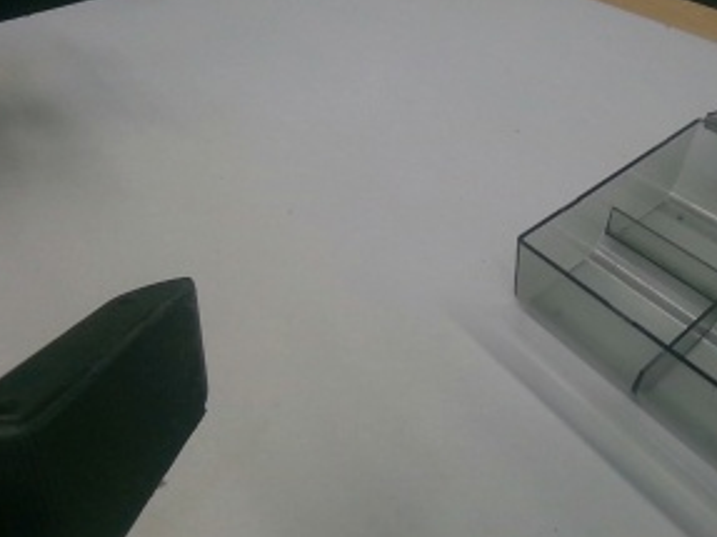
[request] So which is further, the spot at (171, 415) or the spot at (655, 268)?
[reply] The spot at (655, 268).
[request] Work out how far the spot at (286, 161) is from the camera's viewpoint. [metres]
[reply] 0.32 m.
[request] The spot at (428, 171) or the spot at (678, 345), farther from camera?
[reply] The spot at (428, 171).
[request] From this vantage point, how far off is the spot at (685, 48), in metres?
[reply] 0.36 m.
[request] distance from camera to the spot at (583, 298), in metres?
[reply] 0.18 m.
